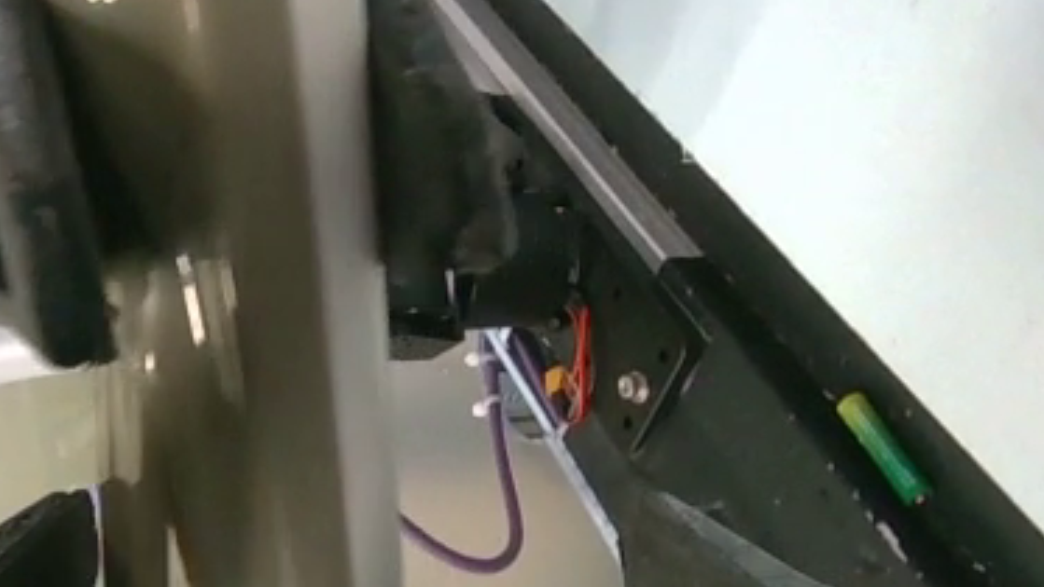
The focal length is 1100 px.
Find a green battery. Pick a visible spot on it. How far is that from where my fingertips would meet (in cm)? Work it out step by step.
Where the fingertips would meet: pixel (358, 502), depth ≈ 14.9 cm
Green battery: pixel (855, 412), depth ≈ 38.3 cm
Ahead = object depth - fingertip depth = 38.3 - 14.9 = 23.4 cm
Right of the fingertips ≈ 17.2 cm
Down from the fingertips ≈ -0.5 cm
Total distance = √(ahead² + right² + down²) = √(23.4² + 17.2² + (-0.5)²) = 29.0 cm
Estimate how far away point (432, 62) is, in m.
0.080
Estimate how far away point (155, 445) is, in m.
0.113
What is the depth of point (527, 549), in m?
0.585
